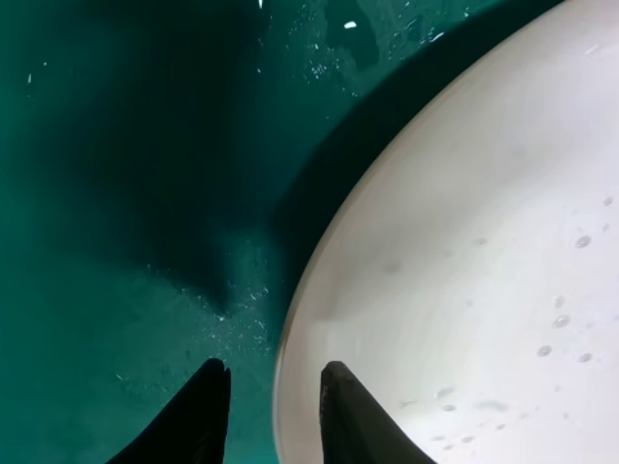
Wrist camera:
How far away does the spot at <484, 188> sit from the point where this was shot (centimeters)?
roughly 10.4 cm
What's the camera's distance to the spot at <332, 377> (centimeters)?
roughly 8.5 cm
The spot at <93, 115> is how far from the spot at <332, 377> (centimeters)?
roughly 7.4 cm
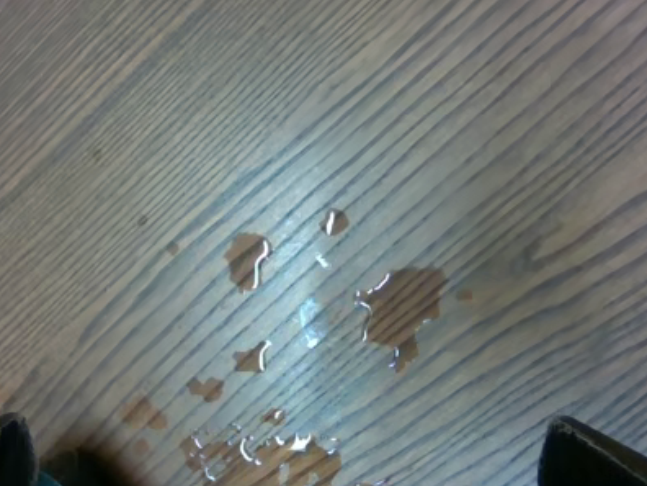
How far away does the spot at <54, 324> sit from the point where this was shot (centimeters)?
roughly 28.6 cm
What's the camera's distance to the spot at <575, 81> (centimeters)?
roughly 25.3 cm
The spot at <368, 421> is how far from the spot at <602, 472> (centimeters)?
roughly 19.4 cm
